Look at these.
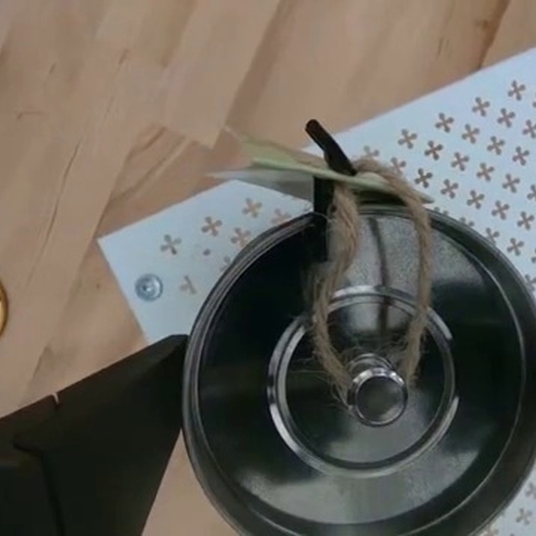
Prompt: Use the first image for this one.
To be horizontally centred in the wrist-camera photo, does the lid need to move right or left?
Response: left

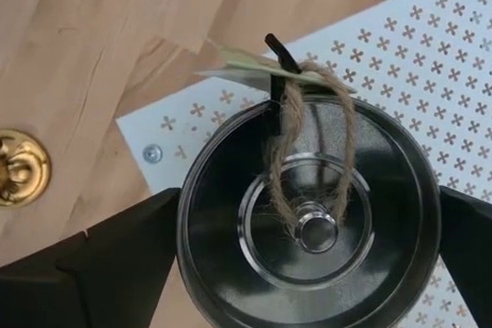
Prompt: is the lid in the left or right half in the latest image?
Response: right

